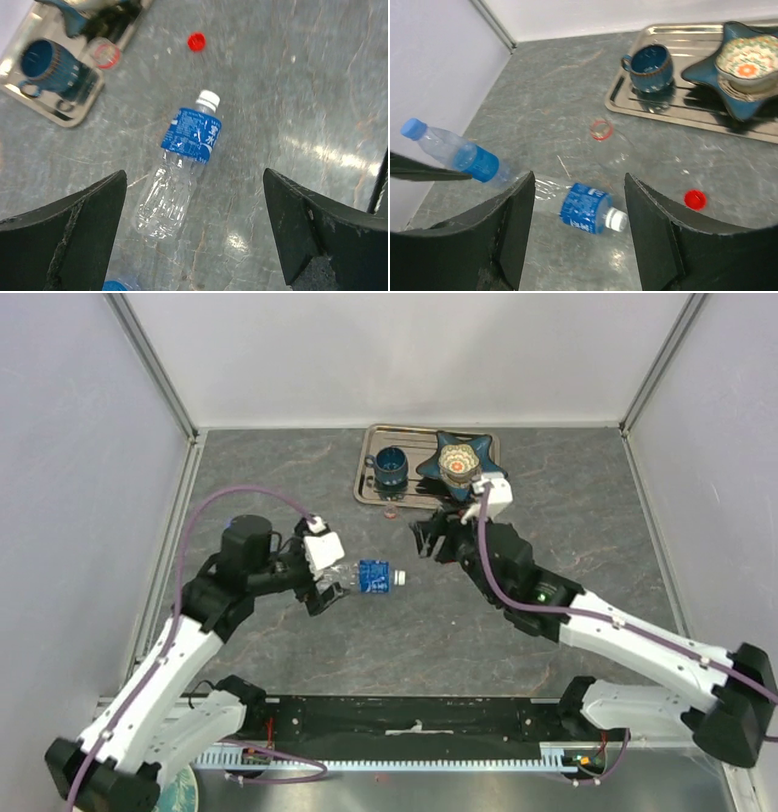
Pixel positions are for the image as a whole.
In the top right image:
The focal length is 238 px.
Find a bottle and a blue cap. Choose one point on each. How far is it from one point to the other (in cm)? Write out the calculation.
Bottle: at (587, 209), depth ≈ 35.9 cm
Blue cap: at (413, 128), depth ≈ 36.2 cm
Offset across the image ≈ 29.6 cm
Depth offset = 36.2 - 35.9 = 0.3 cm
Distance = √(offset across the image² + depth offset²) = √(29.6² + 0.3²) = 29.6 cm
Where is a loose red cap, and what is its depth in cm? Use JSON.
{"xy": [695, 199], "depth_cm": 35.3}
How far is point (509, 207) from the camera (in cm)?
9.7
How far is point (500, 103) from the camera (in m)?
0.680
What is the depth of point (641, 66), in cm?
48.0
